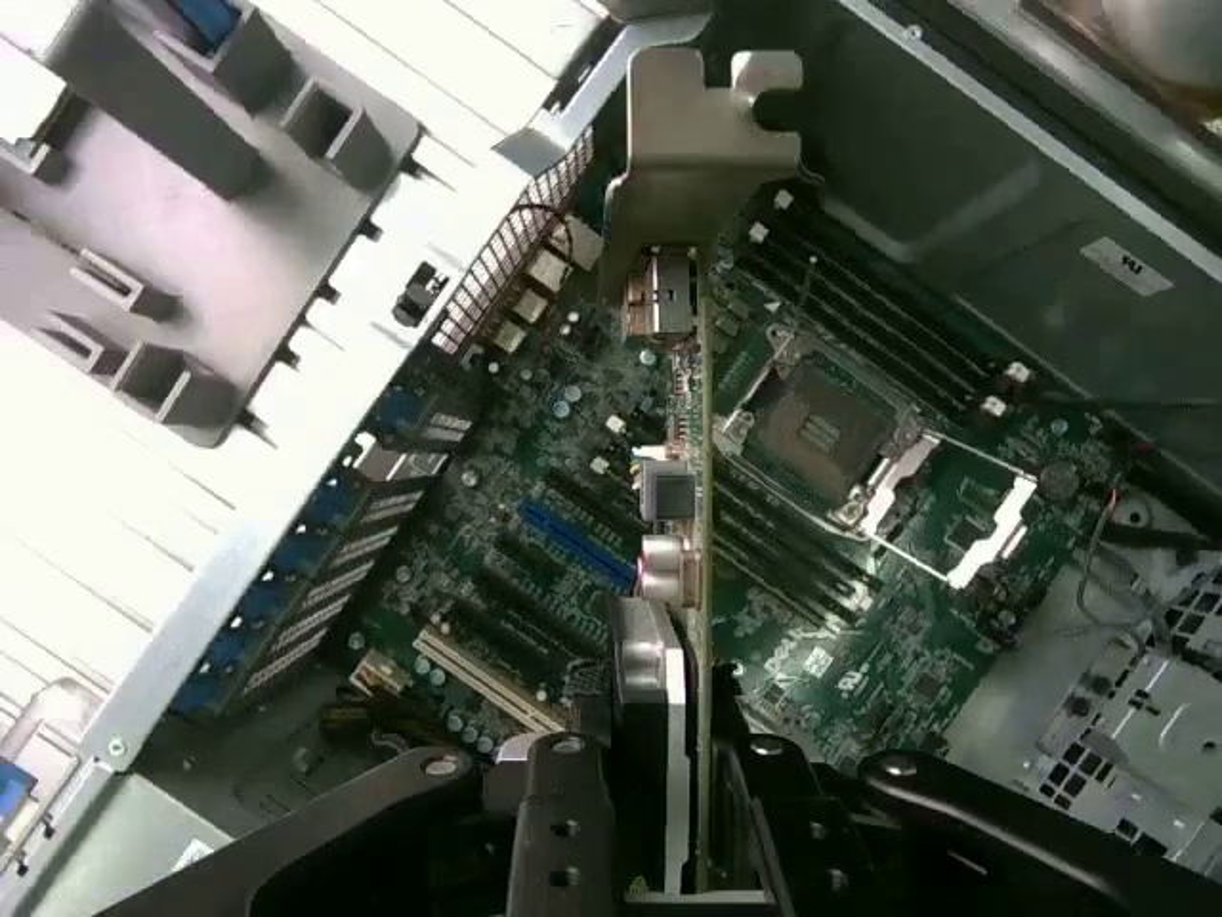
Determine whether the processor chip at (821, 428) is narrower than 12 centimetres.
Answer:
yes
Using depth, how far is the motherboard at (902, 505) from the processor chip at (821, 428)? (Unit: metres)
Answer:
0.06
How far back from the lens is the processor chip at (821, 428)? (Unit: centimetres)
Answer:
38
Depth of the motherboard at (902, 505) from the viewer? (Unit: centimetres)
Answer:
38
